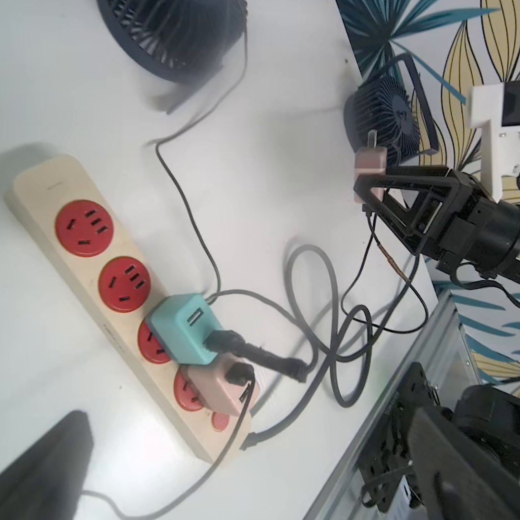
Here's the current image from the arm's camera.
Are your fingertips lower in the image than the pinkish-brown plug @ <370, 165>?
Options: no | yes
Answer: yes
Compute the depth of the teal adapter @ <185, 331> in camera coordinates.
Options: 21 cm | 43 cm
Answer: 21 cm
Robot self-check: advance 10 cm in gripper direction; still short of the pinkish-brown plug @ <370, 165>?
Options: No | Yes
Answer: Yes
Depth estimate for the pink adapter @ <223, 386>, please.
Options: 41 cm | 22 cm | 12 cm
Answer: 22 cm
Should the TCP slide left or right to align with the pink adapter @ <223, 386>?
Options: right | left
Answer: left
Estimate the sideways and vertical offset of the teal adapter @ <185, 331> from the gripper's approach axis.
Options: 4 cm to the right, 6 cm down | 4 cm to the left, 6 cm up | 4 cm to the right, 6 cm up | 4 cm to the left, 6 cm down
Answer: 4 cm to the left, 6 cm down
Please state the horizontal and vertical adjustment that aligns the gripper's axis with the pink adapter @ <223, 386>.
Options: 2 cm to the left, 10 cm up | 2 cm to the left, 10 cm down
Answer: 2 cm to the left, 10 cm down
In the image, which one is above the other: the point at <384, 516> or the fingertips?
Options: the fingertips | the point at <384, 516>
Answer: the fingertips
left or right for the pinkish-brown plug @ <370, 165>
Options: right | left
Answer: right
